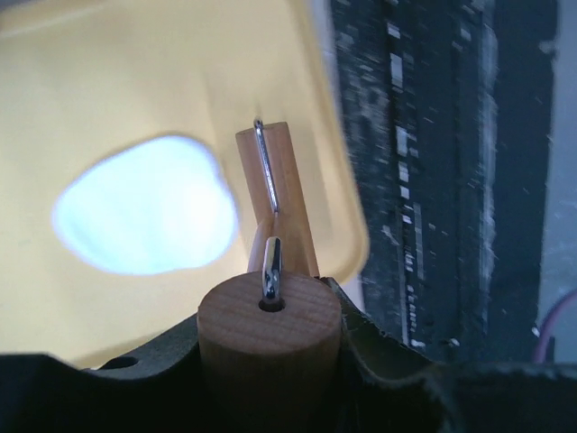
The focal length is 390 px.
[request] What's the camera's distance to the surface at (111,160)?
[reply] Approximately 0.244 meters.
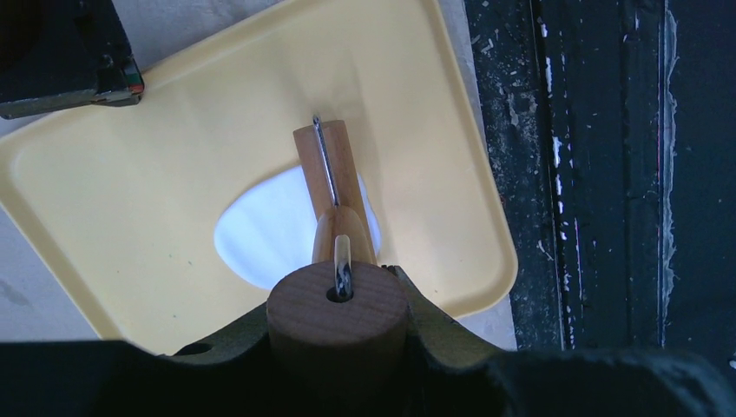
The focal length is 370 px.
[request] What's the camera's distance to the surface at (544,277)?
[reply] Approximately 0.276 meters.
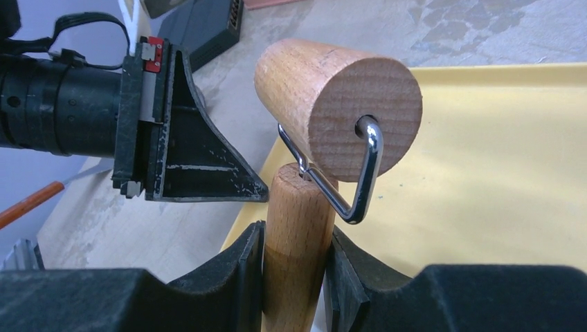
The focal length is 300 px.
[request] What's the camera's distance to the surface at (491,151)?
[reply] Approximately 0.164 meters.
